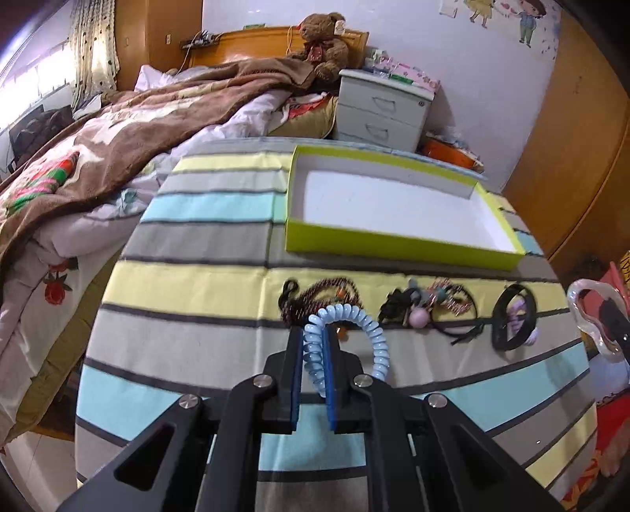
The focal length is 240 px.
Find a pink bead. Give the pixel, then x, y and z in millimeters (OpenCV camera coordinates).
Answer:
[417,317], at (78, 34, 165)

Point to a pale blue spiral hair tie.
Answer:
(354,315)

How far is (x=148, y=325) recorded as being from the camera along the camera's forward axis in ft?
0.49

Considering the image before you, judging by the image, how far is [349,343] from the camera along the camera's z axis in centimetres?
16.2

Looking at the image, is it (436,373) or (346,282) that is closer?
(436,373)

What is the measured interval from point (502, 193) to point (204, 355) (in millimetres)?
1642

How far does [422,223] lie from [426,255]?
62mm

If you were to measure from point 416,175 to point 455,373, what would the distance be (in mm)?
256

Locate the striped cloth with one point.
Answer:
(204, 283)

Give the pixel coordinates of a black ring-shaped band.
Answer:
[513,321]

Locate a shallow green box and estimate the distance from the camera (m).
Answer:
[393,240], 0.189 m

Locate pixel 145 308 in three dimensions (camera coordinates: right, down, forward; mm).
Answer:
(-131, 29, 157)

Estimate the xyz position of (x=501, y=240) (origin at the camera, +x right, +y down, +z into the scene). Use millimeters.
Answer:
(250, -40, 246)

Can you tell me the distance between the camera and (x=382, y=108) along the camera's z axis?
806 mm

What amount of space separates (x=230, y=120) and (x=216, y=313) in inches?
24.38

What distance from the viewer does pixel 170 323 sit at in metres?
0.15

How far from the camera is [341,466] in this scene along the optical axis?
0.360 feet

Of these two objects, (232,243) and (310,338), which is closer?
(310,338)

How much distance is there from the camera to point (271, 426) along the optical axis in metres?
0.06

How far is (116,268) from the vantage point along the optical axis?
17.4 cm

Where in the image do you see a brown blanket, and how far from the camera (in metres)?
(130, 137), 0.432 metres

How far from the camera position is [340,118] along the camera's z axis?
0.92 meters

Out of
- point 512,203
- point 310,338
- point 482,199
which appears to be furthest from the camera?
point 512,203
